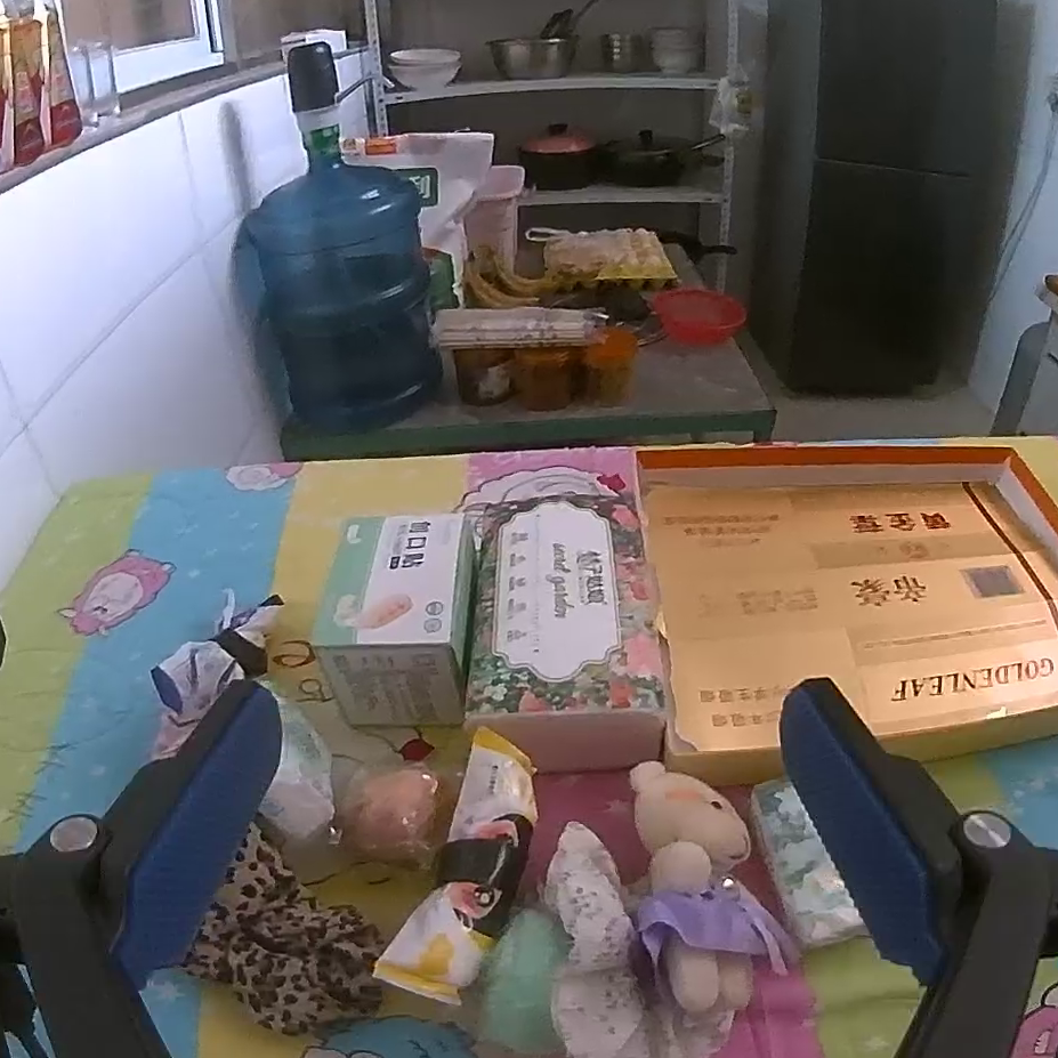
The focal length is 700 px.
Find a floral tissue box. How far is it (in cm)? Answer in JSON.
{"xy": [565, 672], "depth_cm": 29.2}
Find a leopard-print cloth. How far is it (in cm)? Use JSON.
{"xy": [292, 956], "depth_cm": 22.5}
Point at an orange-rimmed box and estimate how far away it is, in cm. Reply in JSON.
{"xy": [914, 575], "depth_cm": 38.7}
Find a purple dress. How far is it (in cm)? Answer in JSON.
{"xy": [724, 920], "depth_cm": 20.9}
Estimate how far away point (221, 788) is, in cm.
9.0
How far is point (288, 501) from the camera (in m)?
0.489
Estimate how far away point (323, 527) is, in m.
0.465
